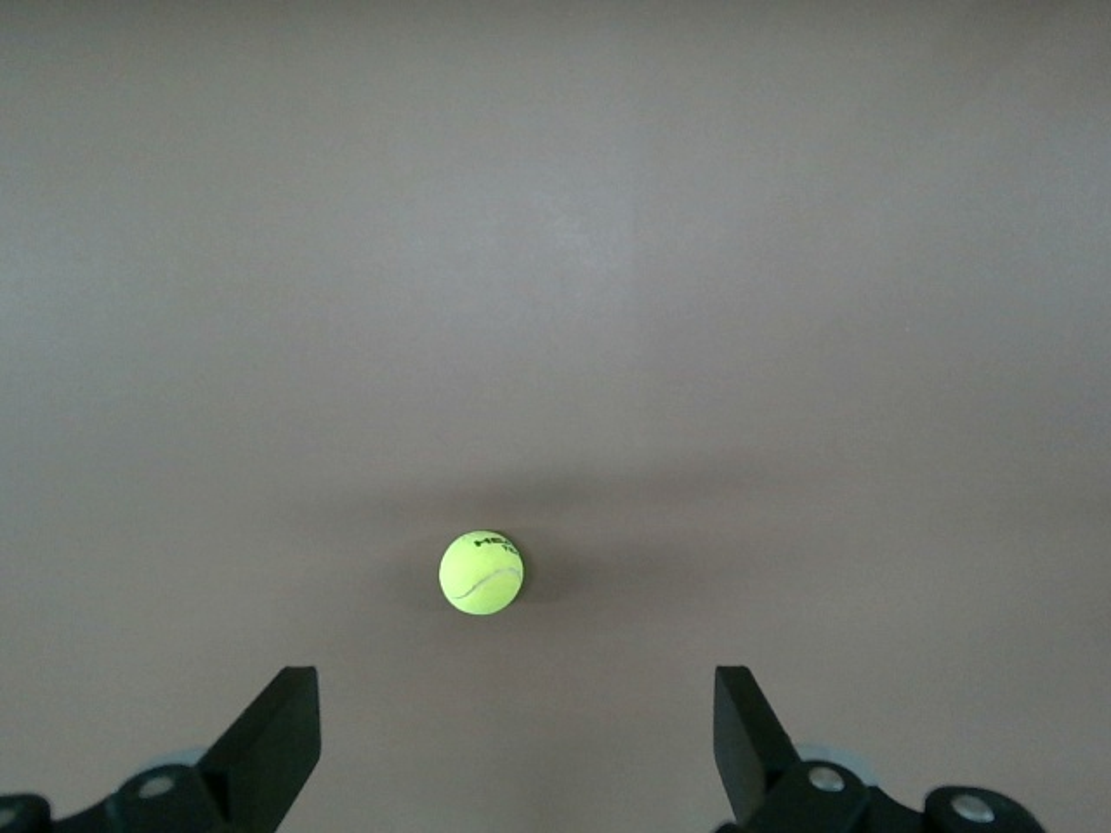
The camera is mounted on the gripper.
### How far does the camera sit from the tennis ball (inches)?
21.1 inches

### How wide do my fingers need to spread to hold the tennis ball (inches)?
2.6 inches

